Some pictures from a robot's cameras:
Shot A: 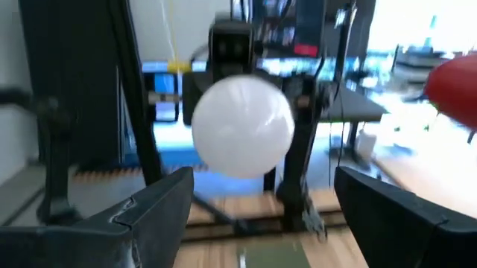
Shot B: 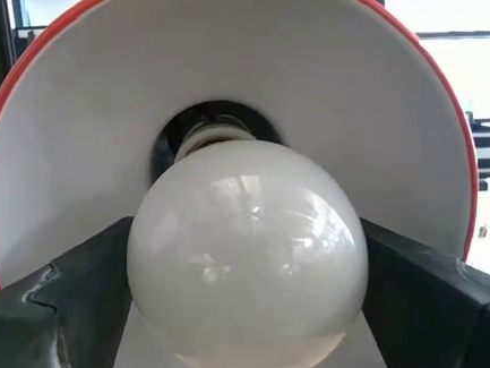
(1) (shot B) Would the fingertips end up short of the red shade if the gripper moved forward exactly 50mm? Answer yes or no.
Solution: No.
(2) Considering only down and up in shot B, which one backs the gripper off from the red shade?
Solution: Down.
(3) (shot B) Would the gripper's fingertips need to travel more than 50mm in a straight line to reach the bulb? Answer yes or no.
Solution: No.
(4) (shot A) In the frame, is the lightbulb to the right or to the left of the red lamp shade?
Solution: Left.
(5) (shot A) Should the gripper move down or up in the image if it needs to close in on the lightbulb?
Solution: Up.
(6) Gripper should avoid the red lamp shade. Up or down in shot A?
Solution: Down.
